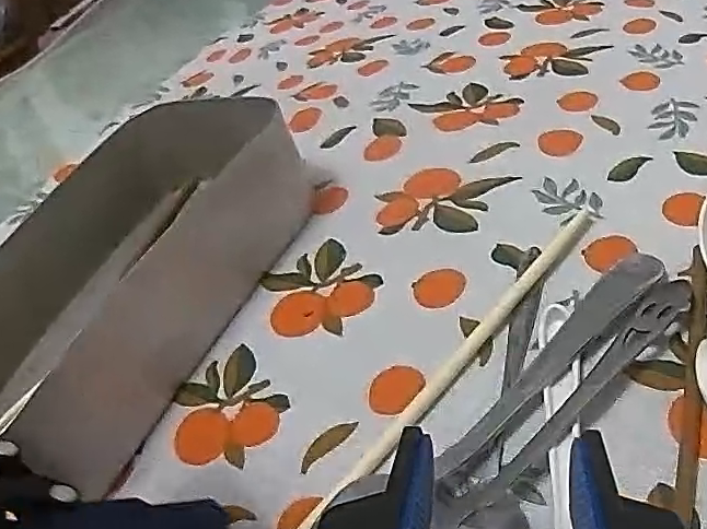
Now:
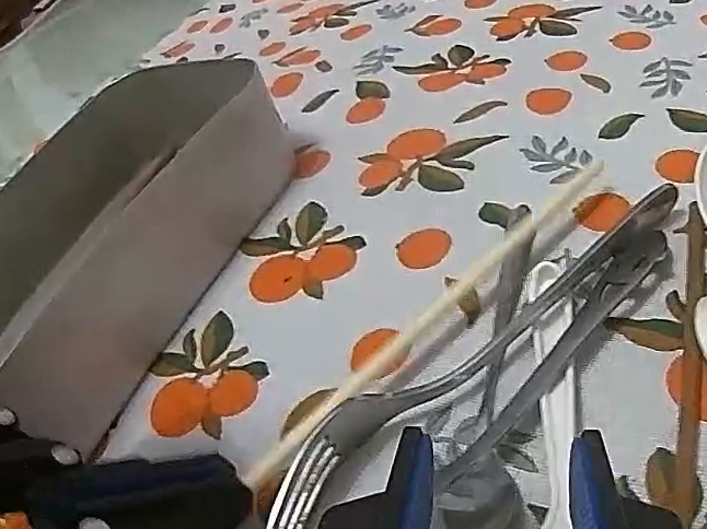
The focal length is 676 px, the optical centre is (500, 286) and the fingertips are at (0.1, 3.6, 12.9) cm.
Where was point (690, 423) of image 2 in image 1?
[688, 460]
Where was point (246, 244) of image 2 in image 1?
[267, 279]
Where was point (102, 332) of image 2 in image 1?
[128, 360]
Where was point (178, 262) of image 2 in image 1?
[201, 295]
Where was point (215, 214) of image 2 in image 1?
[236, 249]
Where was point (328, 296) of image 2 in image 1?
[347, 333]
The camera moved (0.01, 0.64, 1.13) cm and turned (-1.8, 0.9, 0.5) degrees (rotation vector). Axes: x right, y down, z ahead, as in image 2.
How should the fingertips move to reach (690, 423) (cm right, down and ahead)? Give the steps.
Match in image 1: (688, 460)
Lens distortion: too large to triangulate
Estimated depth ≈ 18.0 cm
Right of the camera ≈ 5.3 cm
Down from the camera ≈ 3.8 cm
From the fingertips = (right, down, depth) - fingertips = (5.3, 3.8, 18.0) - (0.1, 3.6, 12.9) = (5.2, 0.2, 5.1) cm
Between the fingers? no
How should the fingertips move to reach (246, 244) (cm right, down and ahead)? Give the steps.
Match in image 1: (267, 279)
Lens distortion: too large to triangulate
Estimated depth ≈ 27.6 cm
Right of the camera ≈ -10.9 cm
Down from the camera ≈ -1.8 cm
From the fingertips = (right, down, depth) - fingertips = (-10.9, -1.8, 27.6) - (0.1, 3.6, 12.9) = (-11.0, -5.4, 14.7) cm
Between the fingers? no
